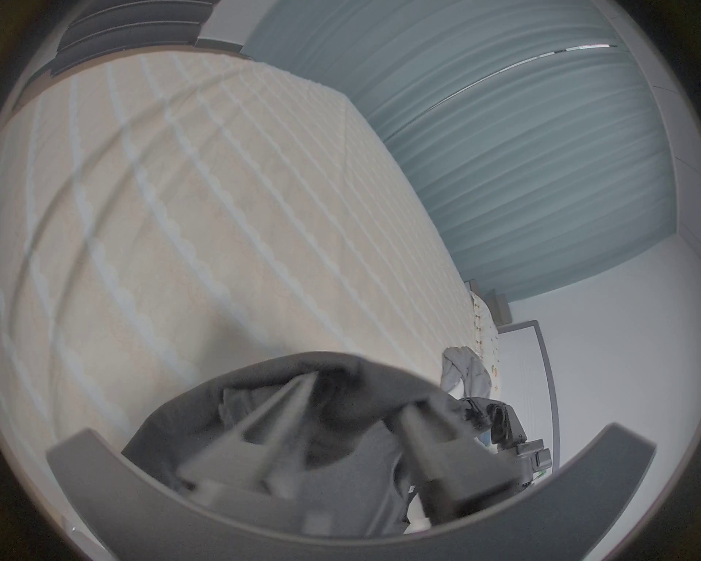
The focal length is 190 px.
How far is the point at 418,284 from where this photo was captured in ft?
1.764

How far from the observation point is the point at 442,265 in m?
0.844

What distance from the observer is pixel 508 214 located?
1.031 meters

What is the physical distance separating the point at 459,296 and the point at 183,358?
1089 mm

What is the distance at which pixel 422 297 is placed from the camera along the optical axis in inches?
21.02

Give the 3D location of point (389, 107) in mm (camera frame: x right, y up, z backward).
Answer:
(252, 1093, -929)

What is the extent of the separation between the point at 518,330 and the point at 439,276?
3.677ft

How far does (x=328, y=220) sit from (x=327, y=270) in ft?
0.328

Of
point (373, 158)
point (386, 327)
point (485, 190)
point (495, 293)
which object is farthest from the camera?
point (495, 293)

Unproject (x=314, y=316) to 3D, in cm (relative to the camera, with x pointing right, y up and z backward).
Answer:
(-4.6, -4.8, -24.3)

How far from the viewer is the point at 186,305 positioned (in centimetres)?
14.0

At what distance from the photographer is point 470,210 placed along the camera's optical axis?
3.733 feet

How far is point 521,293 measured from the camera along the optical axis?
1324 mm

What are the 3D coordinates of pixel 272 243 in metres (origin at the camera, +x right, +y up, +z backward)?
(-0.098, 0.046, -0.230)

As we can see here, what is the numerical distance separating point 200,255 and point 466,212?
57.57 inches

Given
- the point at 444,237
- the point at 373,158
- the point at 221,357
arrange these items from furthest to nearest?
the point at 444,237 → the point at 373,158 → the point at 221,357

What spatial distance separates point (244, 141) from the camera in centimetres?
23.5

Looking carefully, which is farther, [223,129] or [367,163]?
[367,163]

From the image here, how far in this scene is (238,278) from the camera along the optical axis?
7.31 inches

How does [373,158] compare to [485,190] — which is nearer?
[373,158]

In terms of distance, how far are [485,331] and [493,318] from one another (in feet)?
1.779

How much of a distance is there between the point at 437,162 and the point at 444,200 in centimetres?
26.6

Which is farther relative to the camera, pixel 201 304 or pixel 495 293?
pixel 495 293
